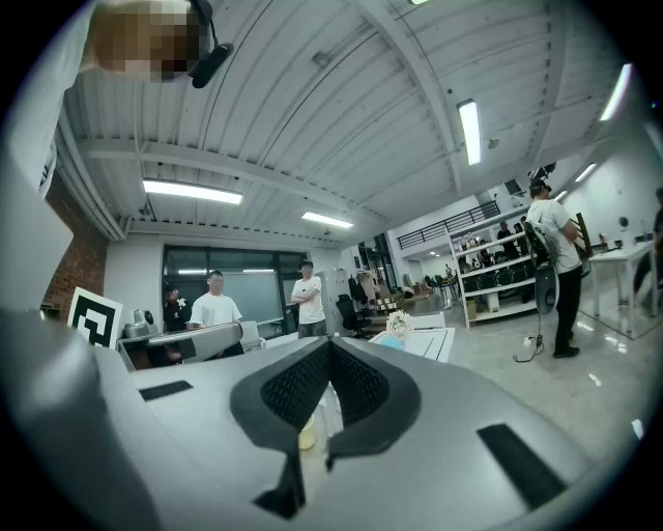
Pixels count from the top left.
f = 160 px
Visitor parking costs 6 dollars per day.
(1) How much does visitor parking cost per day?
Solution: Visitor parking costs 6 dollars per day.
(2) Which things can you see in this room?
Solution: I can see several people, tables, white shelves, ceiling lights, a black-and-white marker board, an office chair, a bunch of white flowers and a dark two-jawed gripper.
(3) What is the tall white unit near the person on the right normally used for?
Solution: It is a shelving unit, normally used for storing and organising items.
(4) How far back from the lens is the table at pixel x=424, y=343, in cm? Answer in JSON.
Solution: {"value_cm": 82}
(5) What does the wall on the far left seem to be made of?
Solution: It seems to be made of reddish-brown brick.
